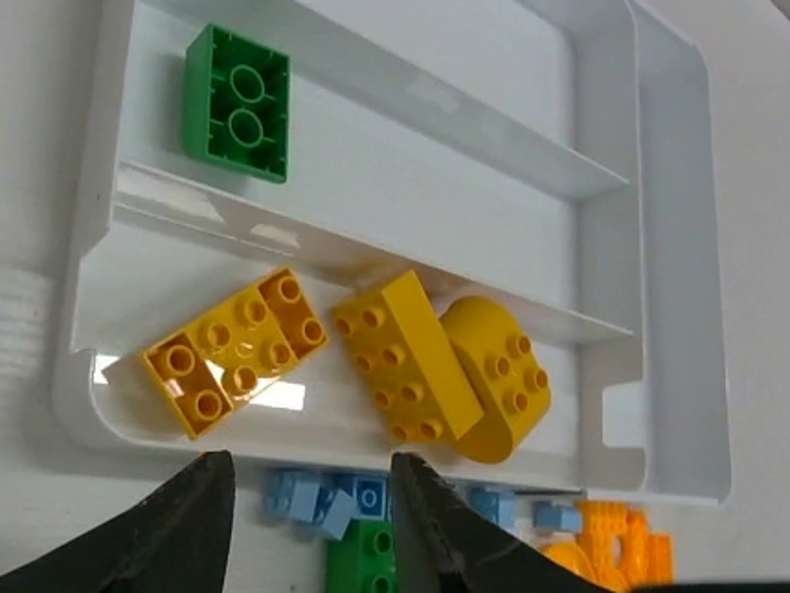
The green lego at pixel <237, 79>, as compared with the white tray at pixel <498, 134>, is found further to the left in the image.
The gripper is, relative to the yellow lego at pixel <388, 324> in this image, on the left.
